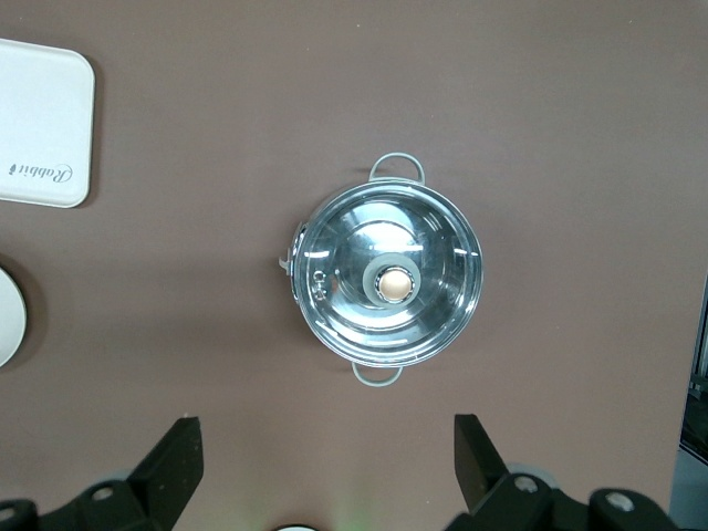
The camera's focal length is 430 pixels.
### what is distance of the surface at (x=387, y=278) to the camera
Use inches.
19.0 in

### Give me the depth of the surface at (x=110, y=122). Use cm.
62.0 cm

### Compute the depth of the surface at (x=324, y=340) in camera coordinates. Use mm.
560 mm

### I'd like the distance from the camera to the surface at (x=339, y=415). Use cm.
70.8 cm

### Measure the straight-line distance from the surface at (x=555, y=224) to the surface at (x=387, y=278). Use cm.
35.5 cm

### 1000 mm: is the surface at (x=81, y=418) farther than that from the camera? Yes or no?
no

